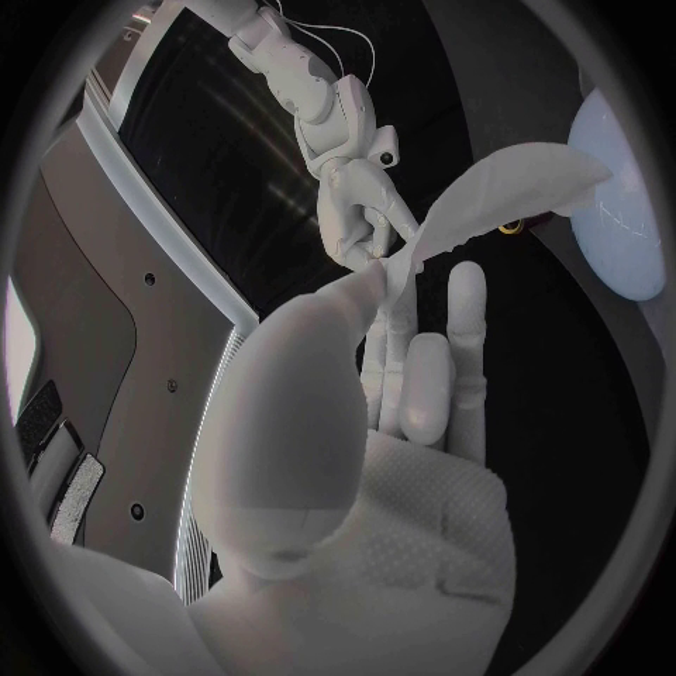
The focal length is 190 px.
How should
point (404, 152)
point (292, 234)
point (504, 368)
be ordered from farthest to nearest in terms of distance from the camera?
point (292, 234) > point (404, 152) > point (504, 368)

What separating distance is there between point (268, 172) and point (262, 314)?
84.7 cm

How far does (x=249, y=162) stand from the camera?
83.8cm

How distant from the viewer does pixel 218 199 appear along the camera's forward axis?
3.102ft

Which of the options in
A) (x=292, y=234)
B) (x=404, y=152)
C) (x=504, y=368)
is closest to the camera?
(x=504, y=368)

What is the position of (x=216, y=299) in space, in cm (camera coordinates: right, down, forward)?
(-87.1, -23.2, 117.0)

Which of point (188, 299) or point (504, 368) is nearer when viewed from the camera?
point (504, 368)

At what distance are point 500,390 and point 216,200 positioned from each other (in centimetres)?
162.7

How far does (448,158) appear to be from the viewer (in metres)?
0.780

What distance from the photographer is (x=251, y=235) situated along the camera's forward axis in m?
1.135

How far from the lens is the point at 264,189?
3.127 ft

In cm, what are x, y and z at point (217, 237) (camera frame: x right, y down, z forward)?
(-85.7, -57.8, 110.6)

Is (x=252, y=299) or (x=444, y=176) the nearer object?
(x=444, y=176)

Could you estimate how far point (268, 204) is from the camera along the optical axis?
1.017m

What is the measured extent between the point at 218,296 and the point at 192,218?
49.4 centimetres

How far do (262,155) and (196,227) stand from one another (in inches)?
25.24

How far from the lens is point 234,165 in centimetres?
83.3

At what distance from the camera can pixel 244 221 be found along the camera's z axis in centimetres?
106.6

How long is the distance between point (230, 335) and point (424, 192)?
57.71 inches

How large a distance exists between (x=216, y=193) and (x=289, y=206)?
1.605ft

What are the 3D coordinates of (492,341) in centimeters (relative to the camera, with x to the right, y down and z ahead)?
(53.1, 0.3, 54.9)

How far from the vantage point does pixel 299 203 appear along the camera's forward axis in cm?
102.9

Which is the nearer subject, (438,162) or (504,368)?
(504,368)
